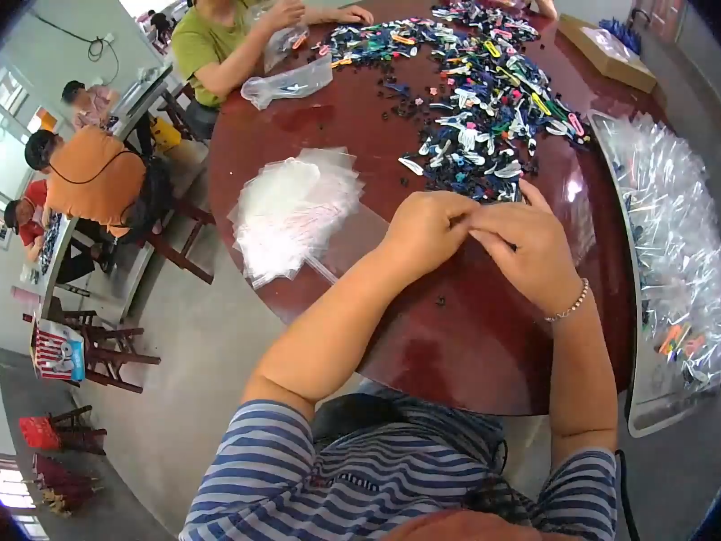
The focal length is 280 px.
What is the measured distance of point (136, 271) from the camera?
1.38 metres

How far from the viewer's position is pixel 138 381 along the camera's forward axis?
126.7cm

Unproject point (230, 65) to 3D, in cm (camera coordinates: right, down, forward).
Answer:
(-34.7, -54.6, 52.5)

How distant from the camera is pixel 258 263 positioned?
0.39m

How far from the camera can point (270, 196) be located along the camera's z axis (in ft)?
1.39

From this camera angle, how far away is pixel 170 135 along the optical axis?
168.9cm

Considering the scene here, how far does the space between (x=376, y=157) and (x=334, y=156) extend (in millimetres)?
72

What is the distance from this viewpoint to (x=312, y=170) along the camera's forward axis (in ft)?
1.40

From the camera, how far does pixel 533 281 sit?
0.21m

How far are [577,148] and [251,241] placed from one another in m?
0.61

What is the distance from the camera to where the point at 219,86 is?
1.871 feet

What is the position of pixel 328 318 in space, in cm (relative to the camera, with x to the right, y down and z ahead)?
(-3.3, 5.0, 28.2)

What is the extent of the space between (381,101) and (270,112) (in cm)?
28.2

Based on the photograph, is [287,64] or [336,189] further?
[287,64]

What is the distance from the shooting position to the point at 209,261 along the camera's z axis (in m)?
1.43

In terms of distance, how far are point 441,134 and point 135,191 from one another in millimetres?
1091

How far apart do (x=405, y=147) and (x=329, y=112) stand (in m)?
0.20

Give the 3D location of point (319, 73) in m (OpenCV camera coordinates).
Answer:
(-0.097, -0.459, 0.523)

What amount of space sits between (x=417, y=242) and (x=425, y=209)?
3.3 centimetres
